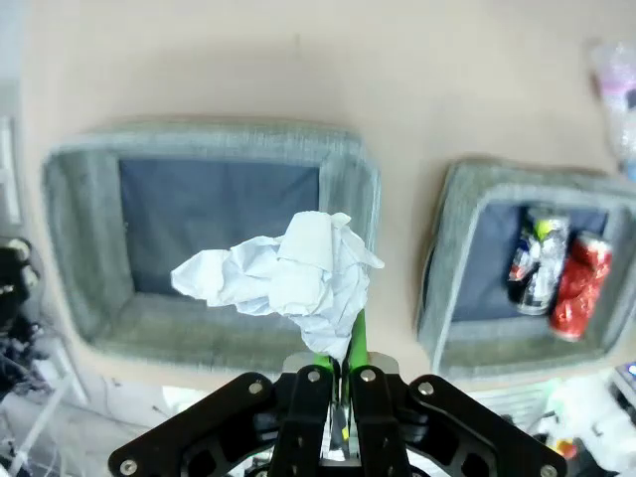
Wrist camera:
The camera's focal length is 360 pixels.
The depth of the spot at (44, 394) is 1683 mm.
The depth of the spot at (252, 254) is 120 mm.
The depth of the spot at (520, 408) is 707 mm.
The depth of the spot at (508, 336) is 416 mm.
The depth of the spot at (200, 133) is 242 mm.
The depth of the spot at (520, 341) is 414 mm.
